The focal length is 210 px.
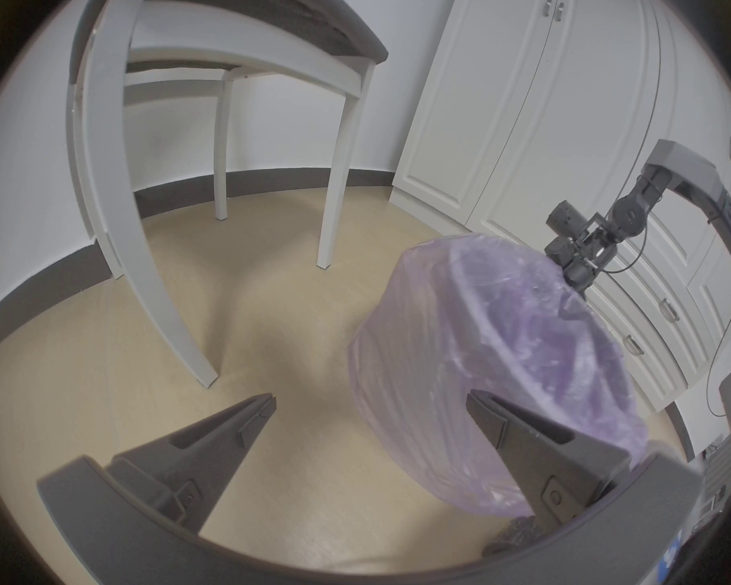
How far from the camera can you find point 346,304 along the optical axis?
0.417 metres

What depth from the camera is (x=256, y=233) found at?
20.33 inches

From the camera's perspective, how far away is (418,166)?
30.98 inches

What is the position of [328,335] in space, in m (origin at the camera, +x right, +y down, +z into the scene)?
(-0.064, 0.075, 0.352)

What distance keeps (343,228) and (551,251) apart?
0.557 m

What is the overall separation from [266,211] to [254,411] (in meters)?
0.686

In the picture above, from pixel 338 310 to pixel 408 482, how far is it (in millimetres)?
306

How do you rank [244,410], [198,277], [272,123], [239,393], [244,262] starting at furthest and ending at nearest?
[272,123] > [244,262] > [198,277] > [239,393] > [244,410]

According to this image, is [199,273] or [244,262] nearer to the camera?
[199,273]

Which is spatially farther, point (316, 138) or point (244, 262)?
point (316, 138)

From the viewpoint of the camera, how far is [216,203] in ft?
1.624

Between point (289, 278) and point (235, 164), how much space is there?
1.724 feet

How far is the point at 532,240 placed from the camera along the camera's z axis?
0.585 meters

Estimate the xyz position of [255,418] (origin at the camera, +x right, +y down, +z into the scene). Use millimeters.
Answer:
(-47, 54, 74)

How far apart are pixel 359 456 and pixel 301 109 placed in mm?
980

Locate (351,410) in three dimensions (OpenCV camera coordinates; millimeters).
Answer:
(-20, 166, 269)

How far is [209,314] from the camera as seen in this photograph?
31.2cm

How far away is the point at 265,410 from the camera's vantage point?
0.082 metres

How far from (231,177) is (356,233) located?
492 millimetres

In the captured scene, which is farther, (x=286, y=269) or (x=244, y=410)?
(x=286, y=269)

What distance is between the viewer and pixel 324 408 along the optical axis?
0.861 ft

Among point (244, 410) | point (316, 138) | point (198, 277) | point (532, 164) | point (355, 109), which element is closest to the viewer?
point (244, 410)

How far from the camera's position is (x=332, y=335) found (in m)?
0.354
